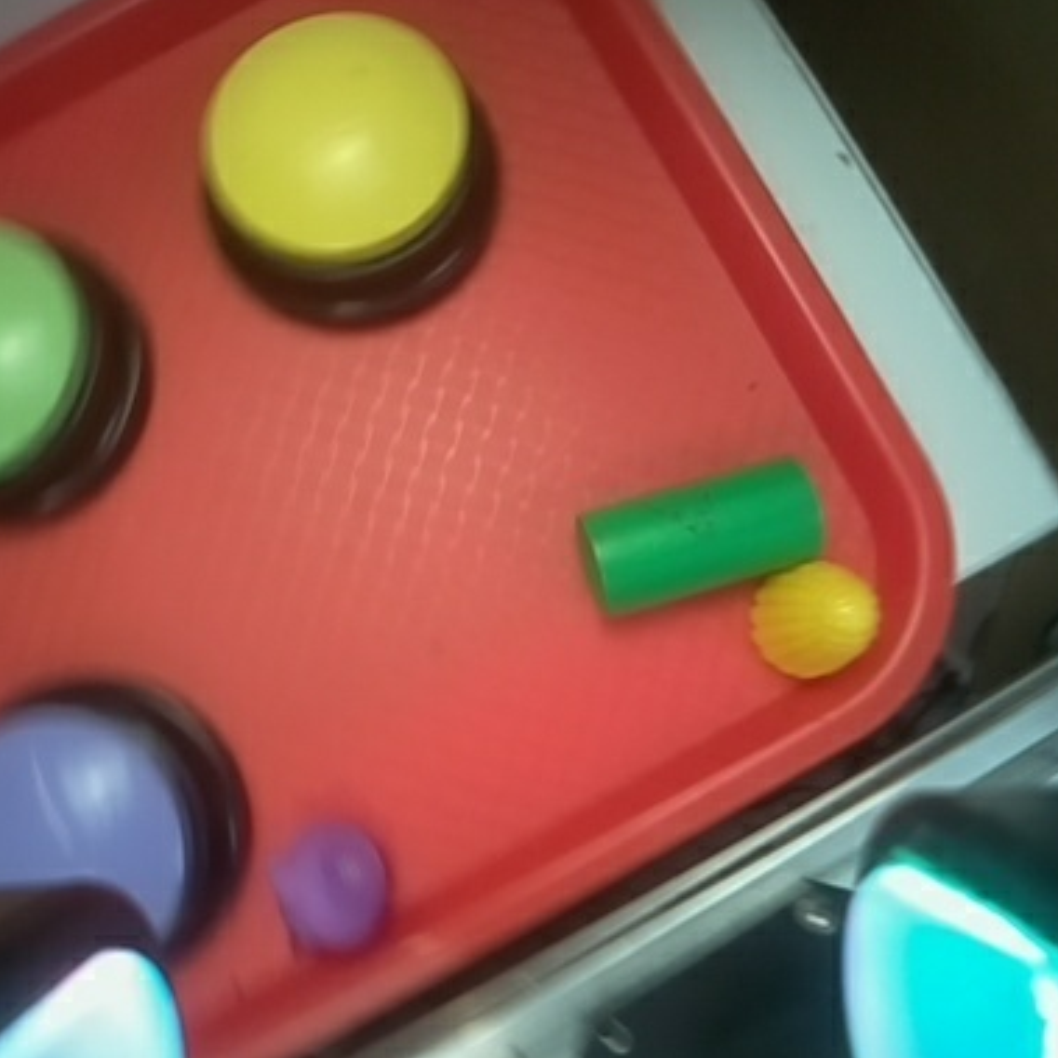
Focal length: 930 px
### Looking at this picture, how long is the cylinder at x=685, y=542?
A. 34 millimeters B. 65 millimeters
B

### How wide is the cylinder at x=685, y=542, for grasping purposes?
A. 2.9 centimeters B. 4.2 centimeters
A

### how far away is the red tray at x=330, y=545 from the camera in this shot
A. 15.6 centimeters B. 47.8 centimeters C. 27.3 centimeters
C

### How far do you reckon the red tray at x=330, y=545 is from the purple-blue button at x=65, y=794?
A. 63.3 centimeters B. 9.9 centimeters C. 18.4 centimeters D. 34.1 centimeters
B

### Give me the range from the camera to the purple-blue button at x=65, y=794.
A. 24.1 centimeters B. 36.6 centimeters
A

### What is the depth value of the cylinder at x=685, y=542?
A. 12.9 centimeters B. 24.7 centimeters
B

